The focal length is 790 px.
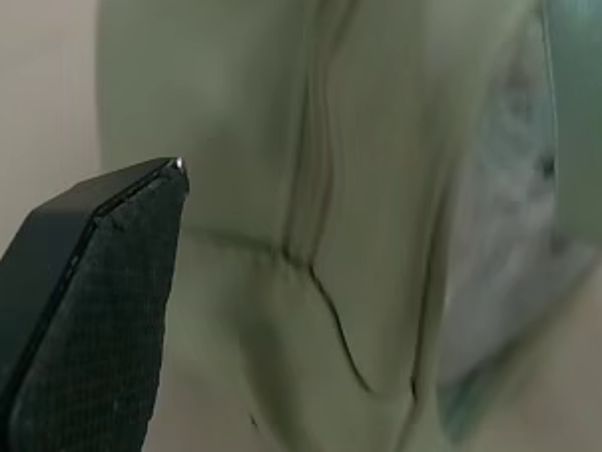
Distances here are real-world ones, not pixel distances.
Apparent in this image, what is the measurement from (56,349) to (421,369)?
9.1 centimetres

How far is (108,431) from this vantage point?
0.252 ft

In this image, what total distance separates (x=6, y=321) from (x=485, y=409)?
0.184 metres

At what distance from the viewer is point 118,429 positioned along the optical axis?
0.079 metres

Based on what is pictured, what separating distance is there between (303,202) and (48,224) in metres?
0.066

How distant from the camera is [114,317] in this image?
79 millimetres

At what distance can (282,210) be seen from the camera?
14.3 centimetres

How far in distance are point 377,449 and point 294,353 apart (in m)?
0.027

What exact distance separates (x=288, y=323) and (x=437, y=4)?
0.242 feet

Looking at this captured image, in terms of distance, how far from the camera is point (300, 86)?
13.3cm

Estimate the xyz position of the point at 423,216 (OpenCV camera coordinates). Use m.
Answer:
(0.020, -0.002, 0.125)

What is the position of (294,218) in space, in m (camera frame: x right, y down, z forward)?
(-0.001, -0.002, 0.142)

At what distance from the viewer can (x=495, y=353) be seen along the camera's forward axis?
236mm

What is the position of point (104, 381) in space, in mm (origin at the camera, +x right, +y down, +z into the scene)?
(-18, 14, 76)

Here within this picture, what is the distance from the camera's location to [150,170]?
9.7cm

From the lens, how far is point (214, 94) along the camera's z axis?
0.141m

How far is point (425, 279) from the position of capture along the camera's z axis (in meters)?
0.134
